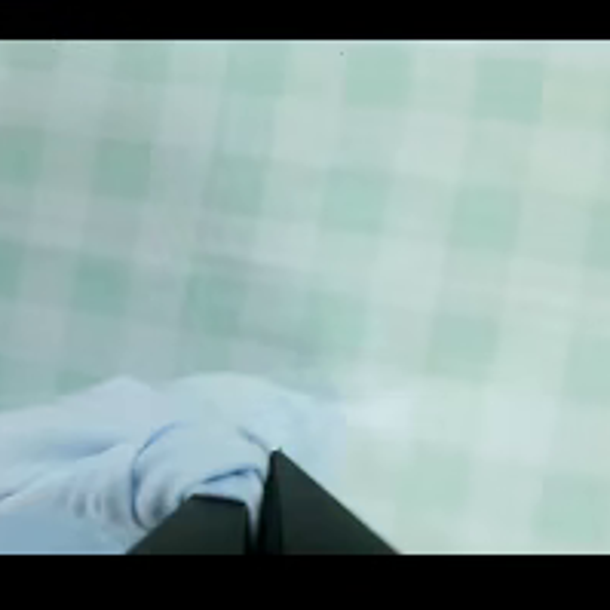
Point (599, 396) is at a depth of 43.1 cm.
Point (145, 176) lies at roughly 47.5 cm from the camera.
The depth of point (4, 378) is 47.5 cm.
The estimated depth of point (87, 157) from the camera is 48.0 cm.
